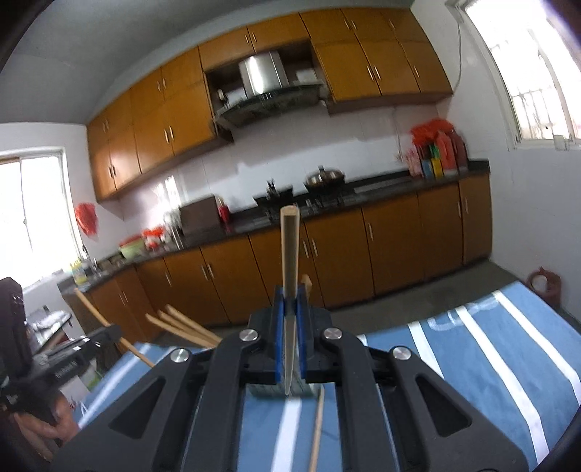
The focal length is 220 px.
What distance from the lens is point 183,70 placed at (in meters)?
1.327

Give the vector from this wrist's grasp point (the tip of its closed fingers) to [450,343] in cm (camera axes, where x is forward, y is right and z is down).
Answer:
(19.1, 32.1, 17.7)

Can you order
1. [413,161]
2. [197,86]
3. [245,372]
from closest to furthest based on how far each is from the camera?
1. [245,372]
2. [197,86]
3. [413,161]

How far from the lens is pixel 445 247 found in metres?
1.341

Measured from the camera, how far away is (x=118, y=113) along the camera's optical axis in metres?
1.444

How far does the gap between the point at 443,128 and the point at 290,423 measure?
2.094 m

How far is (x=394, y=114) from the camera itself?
163.1 centimetres

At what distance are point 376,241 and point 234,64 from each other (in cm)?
175.5

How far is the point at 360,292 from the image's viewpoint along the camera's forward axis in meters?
1.488

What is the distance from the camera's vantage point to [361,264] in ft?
4.690

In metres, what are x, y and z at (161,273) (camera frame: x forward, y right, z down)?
(1.576, -1.038, 0.302)

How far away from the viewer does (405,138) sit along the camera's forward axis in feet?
5.496

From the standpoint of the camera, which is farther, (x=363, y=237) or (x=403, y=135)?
(x=403, y=135)

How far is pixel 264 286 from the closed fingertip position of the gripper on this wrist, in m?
1.440

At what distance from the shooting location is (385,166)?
5.780ft

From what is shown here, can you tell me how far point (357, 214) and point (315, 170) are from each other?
0.675 m

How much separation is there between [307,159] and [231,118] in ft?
2.353

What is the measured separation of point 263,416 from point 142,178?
7.027 ft

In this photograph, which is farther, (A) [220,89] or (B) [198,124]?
(A) [220,89]

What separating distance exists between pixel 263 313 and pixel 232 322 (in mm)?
1734

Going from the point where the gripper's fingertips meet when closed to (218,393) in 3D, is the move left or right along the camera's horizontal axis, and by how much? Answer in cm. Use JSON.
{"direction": "left", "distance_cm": 2.1}

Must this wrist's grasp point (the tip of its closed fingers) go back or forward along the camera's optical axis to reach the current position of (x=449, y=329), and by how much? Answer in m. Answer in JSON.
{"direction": "forward", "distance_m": 0.229}

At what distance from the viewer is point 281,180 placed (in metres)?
1.876

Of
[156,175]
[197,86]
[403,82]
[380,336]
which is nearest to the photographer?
[380,336]

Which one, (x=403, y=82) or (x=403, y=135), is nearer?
(x=403, y=82)

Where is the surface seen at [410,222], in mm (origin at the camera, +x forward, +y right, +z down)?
(1326, 803, -94)

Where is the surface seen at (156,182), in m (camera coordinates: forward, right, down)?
(1.978, -1.378, -0.562)
